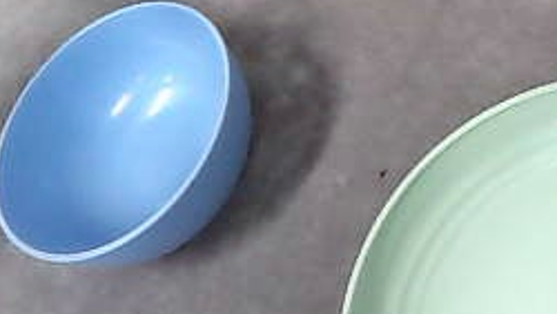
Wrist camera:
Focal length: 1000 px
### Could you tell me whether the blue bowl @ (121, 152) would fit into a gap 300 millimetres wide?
yes

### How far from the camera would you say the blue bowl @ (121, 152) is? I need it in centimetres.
52.4

